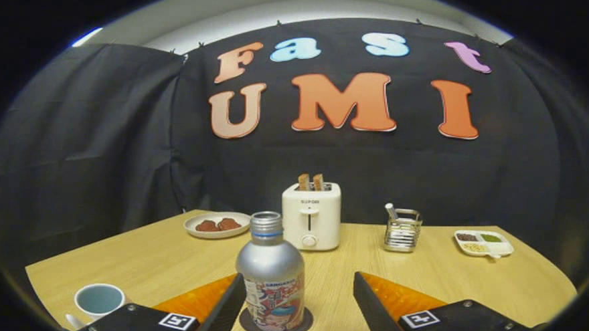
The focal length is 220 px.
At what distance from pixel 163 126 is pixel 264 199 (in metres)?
0.623

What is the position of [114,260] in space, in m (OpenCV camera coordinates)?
(-0.426, 0.227, 0.333)

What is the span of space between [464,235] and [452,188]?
235 millimetres

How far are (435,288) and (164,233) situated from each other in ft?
2.360

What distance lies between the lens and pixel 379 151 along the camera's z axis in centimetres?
70.4

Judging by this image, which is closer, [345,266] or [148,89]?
[345,266]

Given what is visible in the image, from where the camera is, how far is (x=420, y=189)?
664 millimetres

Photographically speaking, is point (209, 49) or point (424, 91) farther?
point (209, 49)

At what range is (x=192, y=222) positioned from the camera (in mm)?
611

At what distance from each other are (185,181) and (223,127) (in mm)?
325

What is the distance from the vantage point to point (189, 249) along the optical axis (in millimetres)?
458

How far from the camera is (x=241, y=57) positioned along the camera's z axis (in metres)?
0.847

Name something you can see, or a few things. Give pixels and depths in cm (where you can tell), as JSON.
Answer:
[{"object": "cup", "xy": [98, 300]}, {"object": "bottle", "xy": [270, 273], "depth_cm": 17.7}, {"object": "table", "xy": [354, 266], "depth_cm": 39.7}, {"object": "toaster", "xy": [312, 216], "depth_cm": 47.2}, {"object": "dark coaster", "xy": [306, 321], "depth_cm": 22.4}]

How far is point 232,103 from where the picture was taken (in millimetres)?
877

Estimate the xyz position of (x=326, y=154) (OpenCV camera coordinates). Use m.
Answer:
(0.114, -0.048, 0.767)

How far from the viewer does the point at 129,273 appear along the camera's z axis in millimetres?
295

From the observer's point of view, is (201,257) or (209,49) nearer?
(201,257)

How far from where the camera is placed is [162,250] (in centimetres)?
43.4
